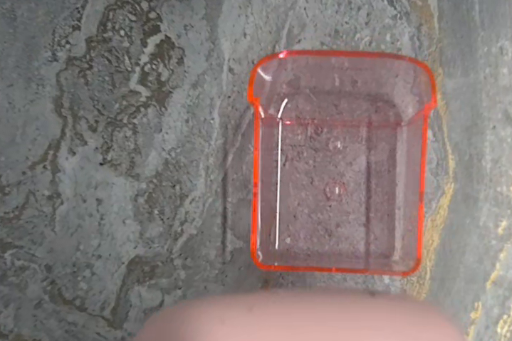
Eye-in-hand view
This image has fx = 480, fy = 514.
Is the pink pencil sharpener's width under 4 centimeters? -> no
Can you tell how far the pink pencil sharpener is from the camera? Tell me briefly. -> Depth: 17.3 centimeters.
